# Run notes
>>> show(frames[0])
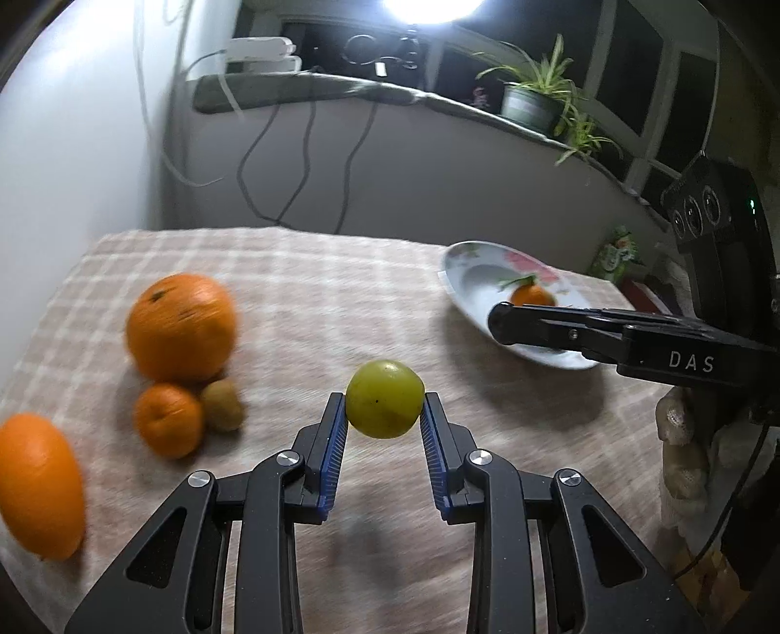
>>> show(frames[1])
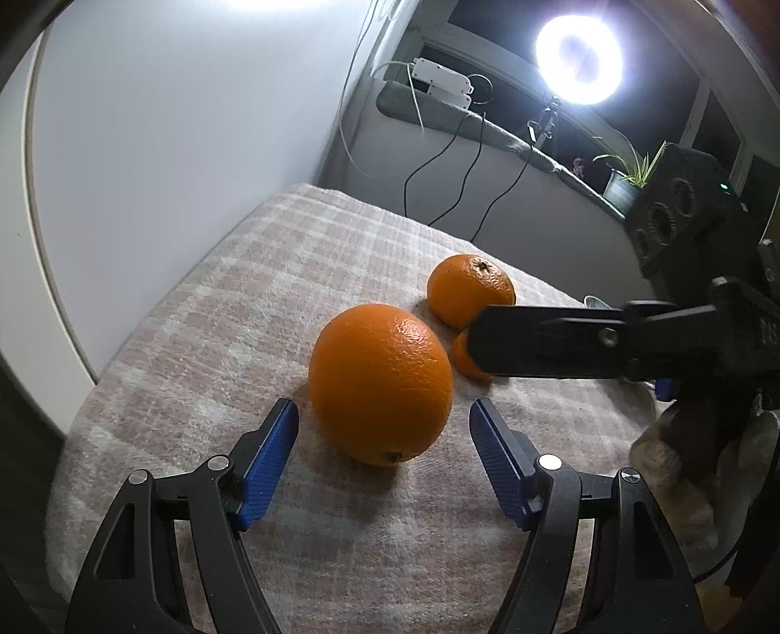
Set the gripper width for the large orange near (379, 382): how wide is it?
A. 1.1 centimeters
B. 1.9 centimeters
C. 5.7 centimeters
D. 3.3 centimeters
C
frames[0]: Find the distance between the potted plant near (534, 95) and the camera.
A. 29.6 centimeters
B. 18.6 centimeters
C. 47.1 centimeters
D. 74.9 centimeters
C
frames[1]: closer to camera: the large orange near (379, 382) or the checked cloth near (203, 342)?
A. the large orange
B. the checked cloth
A
